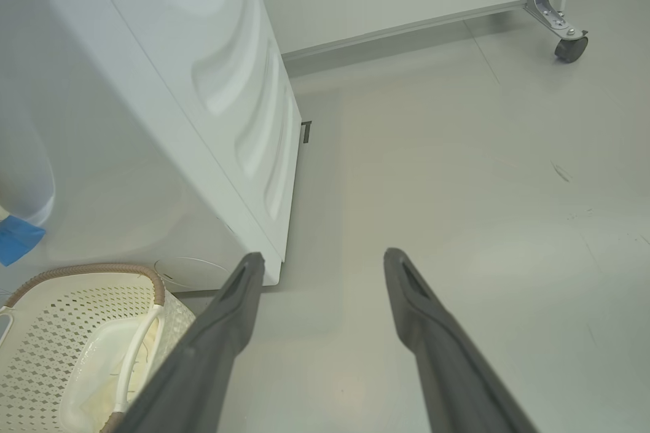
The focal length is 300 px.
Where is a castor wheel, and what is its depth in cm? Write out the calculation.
Pixel: (569, 51)
Edges: (555, 53), (585, 48)
Span in the image = sqrt((585 - 555)**2 + (53 - 48)**2) = 30 px
Physical span ~ 5.9 cm
Depth = focal length * physical span / span in the image = 300 * 5.9 / 30 = 59.0 cm
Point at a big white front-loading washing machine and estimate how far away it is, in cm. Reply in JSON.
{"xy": [118, 108], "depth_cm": 22.4}
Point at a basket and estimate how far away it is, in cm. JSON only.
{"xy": [83, 312], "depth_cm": 47.3}
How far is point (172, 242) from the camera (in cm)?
36.5
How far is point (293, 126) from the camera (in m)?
0.625
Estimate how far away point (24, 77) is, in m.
0.201
